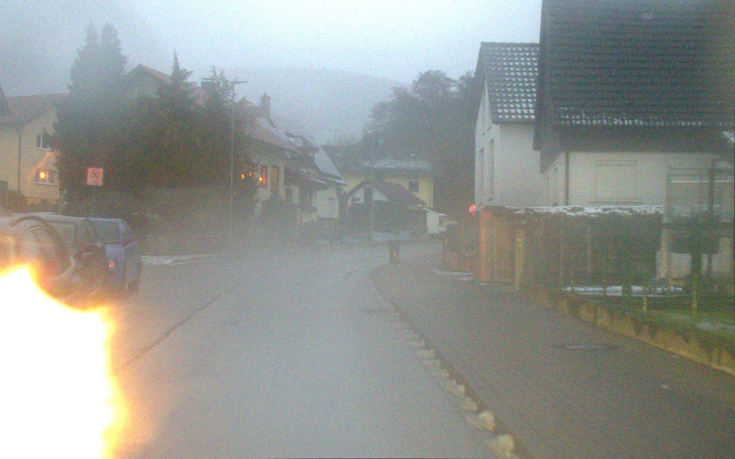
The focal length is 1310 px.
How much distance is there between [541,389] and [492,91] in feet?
148

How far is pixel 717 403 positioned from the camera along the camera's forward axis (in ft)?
31.2

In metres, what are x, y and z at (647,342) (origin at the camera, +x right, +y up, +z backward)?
(3.02, -1.25, -14.05)

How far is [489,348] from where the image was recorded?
1401cm

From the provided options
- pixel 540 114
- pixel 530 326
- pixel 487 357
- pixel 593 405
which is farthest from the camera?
pixel 540 114

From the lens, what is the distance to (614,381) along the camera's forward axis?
35.4ft

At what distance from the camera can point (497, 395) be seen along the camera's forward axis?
10.2 metres

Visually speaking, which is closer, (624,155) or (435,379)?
(435,379)

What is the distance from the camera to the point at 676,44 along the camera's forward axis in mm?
40155

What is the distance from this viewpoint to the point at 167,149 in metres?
51.8

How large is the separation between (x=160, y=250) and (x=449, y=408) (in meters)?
37.1

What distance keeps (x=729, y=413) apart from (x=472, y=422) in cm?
181

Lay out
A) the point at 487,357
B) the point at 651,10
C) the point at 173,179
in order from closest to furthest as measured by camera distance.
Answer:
the point at 487,357 < the point at 651,10 < the point at 173,179

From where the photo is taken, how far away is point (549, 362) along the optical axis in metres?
12.4

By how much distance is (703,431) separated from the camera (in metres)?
8.39

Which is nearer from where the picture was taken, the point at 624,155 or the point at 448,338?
the point at 448,338

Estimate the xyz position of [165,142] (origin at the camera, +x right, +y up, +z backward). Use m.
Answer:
(-8.07, 3.32, -52.98)

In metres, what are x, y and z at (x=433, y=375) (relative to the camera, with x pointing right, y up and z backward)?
(0.66, -1.43, -12.55)

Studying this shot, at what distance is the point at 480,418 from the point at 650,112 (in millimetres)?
29602

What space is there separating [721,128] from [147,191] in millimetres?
23648

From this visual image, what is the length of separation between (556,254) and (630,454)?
50.5 feet

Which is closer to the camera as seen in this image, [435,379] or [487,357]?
[435,379]

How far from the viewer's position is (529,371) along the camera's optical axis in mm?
11553
